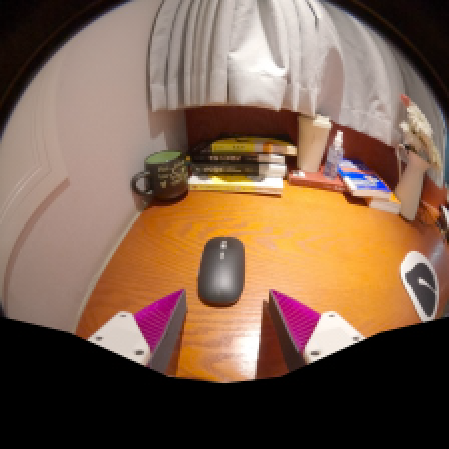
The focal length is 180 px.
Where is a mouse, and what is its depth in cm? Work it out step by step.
Location: (221, 269)
Opposite edges: (201, 270), (243, 270)
Size in pixels = 243 - 201 = 42 px
Physical size ≈ 5.3 cm
Depth = focal length × physical size / size in pixels = 180 × 5.3 / 42 = 22.7 cm
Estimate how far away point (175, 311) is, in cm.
11.7
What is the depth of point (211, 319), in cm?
18.8
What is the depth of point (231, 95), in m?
0.25
